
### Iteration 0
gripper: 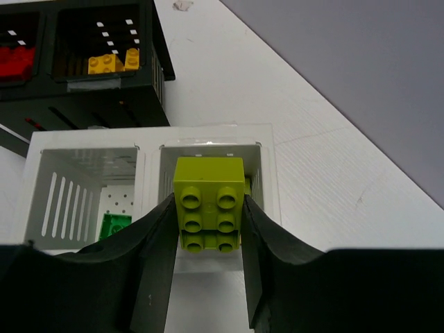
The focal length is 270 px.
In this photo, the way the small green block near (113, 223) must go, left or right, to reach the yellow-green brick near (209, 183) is right.
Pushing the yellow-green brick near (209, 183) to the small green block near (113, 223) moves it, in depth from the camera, farther

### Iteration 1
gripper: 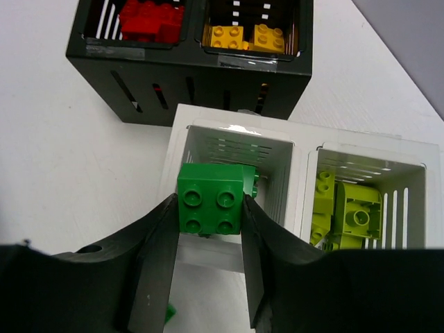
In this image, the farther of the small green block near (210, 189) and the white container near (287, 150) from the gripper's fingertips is the white container.
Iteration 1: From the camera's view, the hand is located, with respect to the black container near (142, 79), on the right.
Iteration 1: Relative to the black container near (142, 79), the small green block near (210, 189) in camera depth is closer.
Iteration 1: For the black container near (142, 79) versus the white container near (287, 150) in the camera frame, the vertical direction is up.
